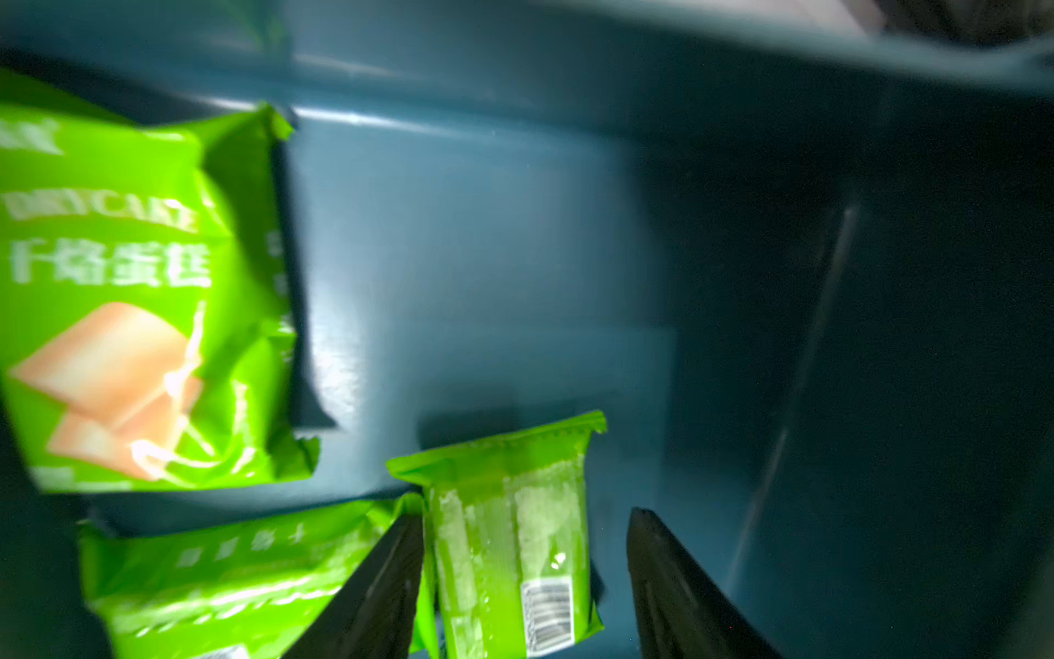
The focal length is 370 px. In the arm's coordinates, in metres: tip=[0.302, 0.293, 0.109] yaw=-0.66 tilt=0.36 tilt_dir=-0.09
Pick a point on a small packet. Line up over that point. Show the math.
Small packet: pixel (514, 542)
Spot straight below the gripper: (520, 524)
Offset right in the image ≈ -0.001 m
Offset up in the image ≈ -0.005 m
Image right, in the arm's axes = (cos(yaw), sin(yaw)) = (cos(-0.66), sin(-0.66)) = (0.790, -0.613)
Image up, in the arm's axes = (-sin(yaw), cos(yaw)) = (0.613, 0.790)
Move = offset right × image right + offset up × image up = -0.001 × (0.790, -0.613) + (-0.005) × (0.613, 0.790) = (-0.004, -0.003) m
Goal = tip + move = (0.302, 0.293) + (-0.004, -0.003) = (0.298, 0.290) m
Distance to move = √((-0.004)² + (-0.003)²) = 0.005 m
Lined up before the move (within 0.02 m)? 0.005 < 0.02, so yes
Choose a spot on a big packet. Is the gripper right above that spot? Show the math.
Big packet: pixel (132, 313)
Spot straight below the gripper: (520, 524)
Offset right in the image ≈ -0.073 m
Offset up in the image ≈ 0.057 m
Image right, in the arm's axes = (cos(yaw), sin(yaw)) = (cos(-0.66), sin(-0.66)) = (0.790, -0.613)
Image up, in the arm's axes = (-sin(yaw), cos(yaw)) = (0.613, 0.790)
Move = offset right × image right + offset up × image up = -0.073 × (0.790, -0.613) + 0.057 × (0.613, 0.790) = (-0.023, 0.090) m
Goal = tip + move = (0.302, 0.293) + (-0.023, 0.090) = (0.279, 0.383) m
Distance to move = √((-0.023)² + 0.090²) = 0.093 m
Lined up (within 0.02 m)? 0.093 ≥ 0.02, so no
